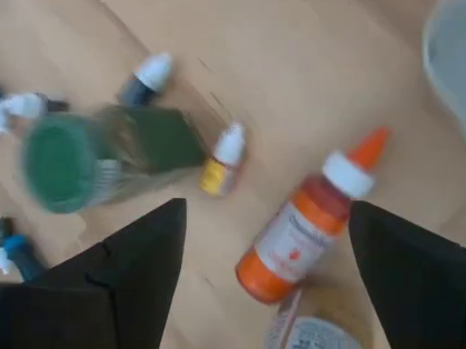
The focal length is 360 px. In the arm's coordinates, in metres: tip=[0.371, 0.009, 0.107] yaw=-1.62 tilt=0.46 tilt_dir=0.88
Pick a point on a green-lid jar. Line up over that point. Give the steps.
Green-lid jar: at (99, 155)
Where the gripper would land: (325, 170)
Error right in the image ≈ -0.081 m
Error up in the image ≈ 0.013 m
Image right, in the arm's axes = (cos(yaw), sin(yaw)) = (cos(-1.62), sin(-1.62)) = (-0.049, -0.999)
Image up, in the arm's axes = (-sin(yaw), cos(yaw)) = (0.999, -0.049)
Move = error right × image right + error up × image up = -0.081 × (-0.049, -0.999) + 0.013 × (0.999, -0.049) = (0.017, 0.080) m
Goal = tip + move = (0.371, 0.009) + (0.017, 0.080) = (0.388, 0.089) m
Length of the move = √(0.017² + 0.080²) = 0.082 m
Lined up to begin with (within 0.02 m)? 0.082 ≥ 0.02, so no
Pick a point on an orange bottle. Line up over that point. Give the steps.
Orange bottle: at (305, 226)
Where the gripper would land: (325, 170)
Error right in the image ≈ -0.009 m
Error up in the image ≈ -0.030 m
Image right, in the arm's axes = (cos(yaw), sin(yaw)) = (cos(-1.62), sin(-1.62)) = (-0.049, -0.999)
Image up, in the arm's axes = (-sin(yaw), cos(yaw)) = (0.999, -0.049)
Move = error right × image right + error up × image up = -0.009 × (-0.049, -0.999) + (-0.030) × (0.999, -0.049) = (-0.030, 0.010) m
Goal = tip + move = (0.371, 0.009) + (-0.030, 0.010) = (0.341, 0.019) m
Length of the move = √((-0.030)² + 0.010²) = 0.032 m
Lined up to begin with (within 0.02 m)? 0.032 ≥ 0.02, so no
